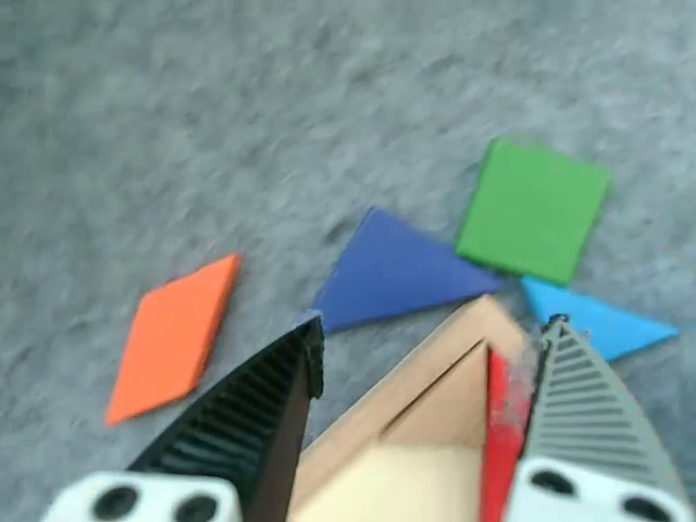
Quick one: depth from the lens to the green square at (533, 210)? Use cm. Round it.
14 cm.
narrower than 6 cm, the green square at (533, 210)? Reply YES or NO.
YES.
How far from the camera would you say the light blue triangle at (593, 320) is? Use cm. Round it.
15 cm.
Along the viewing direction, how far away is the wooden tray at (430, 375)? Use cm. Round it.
15 cm.
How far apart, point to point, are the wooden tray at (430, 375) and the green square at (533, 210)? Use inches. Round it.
2 in.
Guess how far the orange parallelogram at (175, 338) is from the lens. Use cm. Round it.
16 cm.
